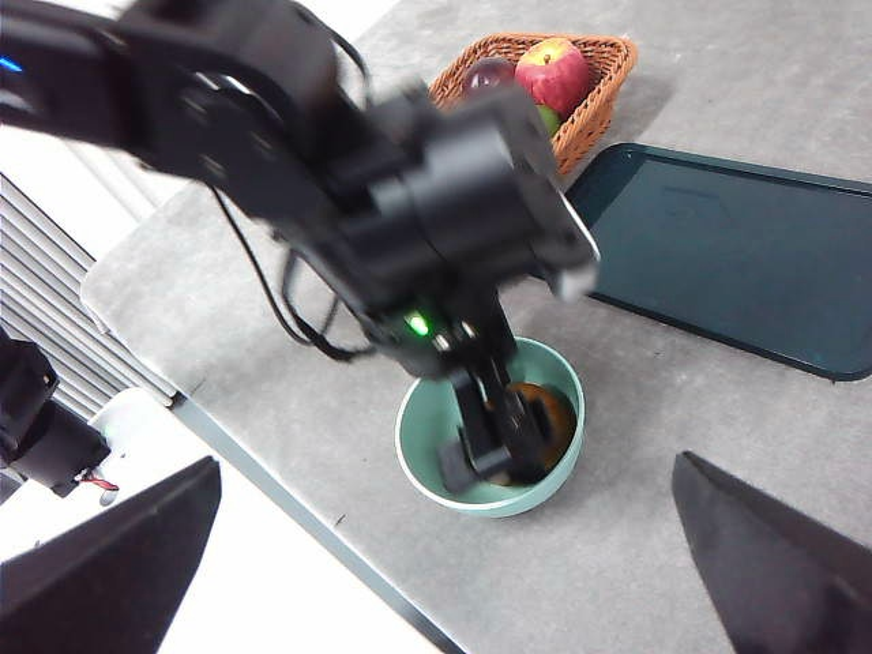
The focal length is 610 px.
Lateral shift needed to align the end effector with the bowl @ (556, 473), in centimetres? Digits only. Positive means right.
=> 6.1
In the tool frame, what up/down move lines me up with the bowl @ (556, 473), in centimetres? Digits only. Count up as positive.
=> -12.9
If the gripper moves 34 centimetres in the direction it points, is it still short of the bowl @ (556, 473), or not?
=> no
